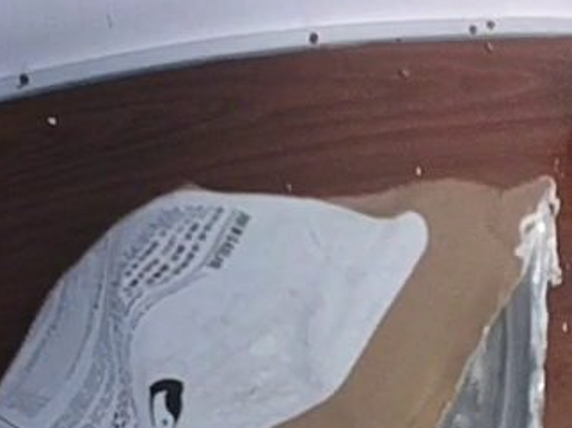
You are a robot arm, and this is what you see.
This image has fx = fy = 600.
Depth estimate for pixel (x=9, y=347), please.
about 39.7cm
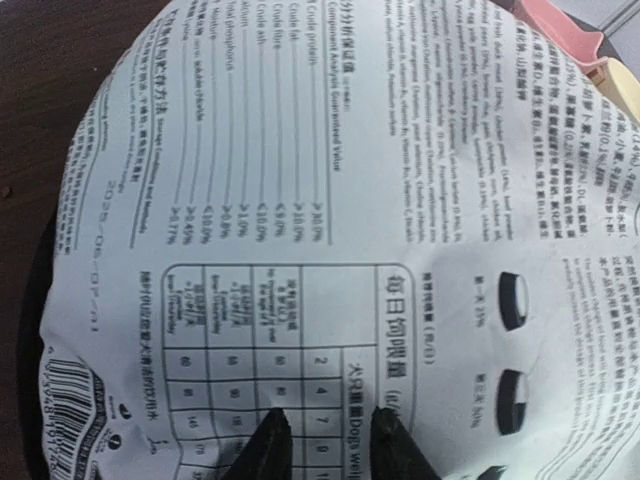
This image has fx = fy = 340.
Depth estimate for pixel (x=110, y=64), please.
about 20.2cm
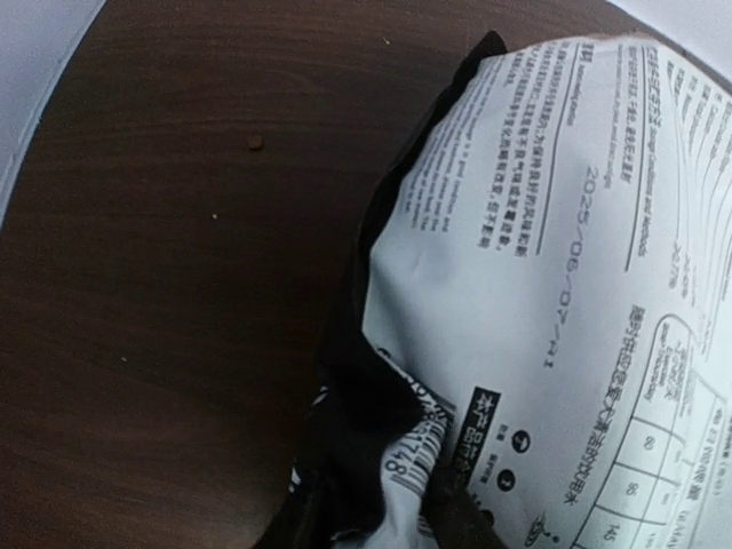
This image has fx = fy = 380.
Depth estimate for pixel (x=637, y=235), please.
about 8.0cm
